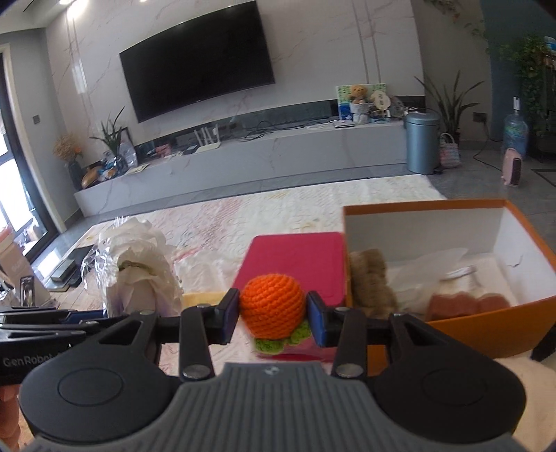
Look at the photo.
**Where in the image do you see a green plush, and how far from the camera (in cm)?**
No green plush in view, so I can't say.

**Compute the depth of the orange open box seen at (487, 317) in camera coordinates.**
16.7 centimeters

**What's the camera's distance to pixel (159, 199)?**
203.0 centimeters

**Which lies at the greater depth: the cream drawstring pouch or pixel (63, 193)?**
I can't spot any cream drawstring pouch.

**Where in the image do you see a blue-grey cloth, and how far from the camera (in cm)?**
This image doesn't seem to have a blue-grey cloth in it.

